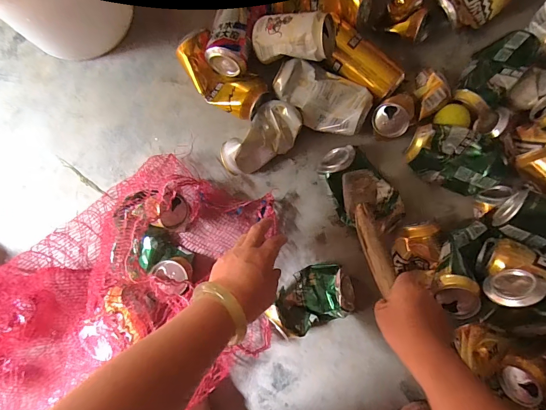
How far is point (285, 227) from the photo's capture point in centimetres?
56.7

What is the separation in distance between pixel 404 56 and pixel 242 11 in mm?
289

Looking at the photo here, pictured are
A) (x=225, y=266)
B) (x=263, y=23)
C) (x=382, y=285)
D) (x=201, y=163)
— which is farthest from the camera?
(x=201, y=163)

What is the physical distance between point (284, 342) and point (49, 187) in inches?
18.23

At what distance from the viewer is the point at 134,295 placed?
0.47m

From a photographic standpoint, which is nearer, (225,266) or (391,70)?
(225,266)

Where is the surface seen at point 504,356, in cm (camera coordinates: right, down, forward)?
(33.0, 21.6, 49.5)

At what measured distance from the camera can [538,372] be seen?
451mm

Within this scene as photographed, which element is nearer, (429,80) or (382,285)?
(382,285)

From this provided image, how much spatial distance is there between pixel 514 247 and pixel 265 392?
1.362ft

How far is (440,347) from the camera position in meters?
0.35

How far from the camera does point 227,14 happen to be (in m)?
0.54

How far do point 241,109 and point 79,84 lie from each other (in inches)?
11.73

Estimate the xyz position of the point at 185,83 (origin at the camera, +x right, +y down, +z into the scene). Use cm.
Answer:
(-15.2, -21.0, 60.2)

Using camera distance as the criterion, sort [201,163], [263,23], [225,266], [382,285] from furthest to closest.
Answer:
[201,163] > [263,23] > [382,285] > [225,266]

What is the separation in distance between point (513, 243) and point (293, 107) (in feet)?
1.20

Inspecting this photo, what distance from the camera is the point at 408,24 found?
57.1 cm

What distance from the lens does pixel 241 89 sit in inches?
21.65

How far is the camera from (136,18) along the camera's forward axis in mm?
614

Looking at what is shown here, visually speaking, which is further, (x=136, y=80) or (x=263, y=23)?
(x=136, y=80)

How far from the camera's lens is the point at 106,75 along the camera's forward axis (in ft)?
1.98

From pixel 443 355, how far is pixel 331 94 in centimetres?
39.6

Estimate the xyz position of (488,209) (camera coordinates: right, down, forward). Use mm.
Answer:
(336, 7, 539)
